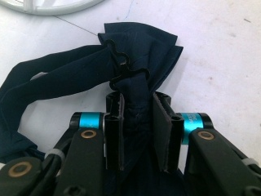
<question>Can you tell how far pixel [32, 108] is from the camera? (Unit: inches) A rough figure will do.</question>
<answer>around 4 in</answer>
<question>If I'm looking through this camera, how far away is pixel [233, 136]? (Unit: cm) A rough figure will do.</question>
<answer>around 11 cm</answer>
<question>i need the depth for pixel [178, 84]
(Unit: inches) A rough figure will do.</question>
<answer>around 5 in</answer>
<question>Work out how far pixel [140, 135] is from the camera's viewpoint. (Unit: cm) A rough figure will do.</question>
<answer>around 9 cm</answer>
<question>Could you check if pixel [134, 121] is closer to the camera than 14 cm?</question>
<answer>yes</answer>
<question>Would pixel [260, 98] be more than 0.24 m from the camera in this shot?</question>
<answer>no</answer>
